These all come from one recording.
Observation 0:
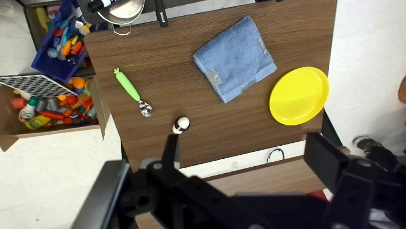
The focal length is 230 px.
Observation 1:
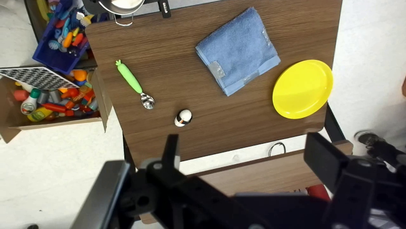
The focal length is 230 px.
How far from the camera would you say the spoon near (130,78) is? 56.1cm.
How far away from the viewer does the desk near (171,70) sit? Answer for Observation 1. 59.7cm.
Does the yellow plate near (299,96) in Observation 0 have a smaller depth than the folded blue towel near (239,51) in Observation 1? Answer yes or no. No.
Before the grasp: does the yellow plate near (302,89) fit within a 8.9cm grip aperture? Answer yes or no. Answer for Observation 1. No.
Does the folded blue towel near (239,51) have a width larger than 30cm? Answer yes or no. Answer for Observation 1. No.
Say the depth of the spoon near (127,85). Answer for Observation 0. 56.7cm.
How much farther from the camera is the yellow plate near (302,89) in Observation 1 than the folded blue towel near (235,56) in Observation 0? 9.8cm.
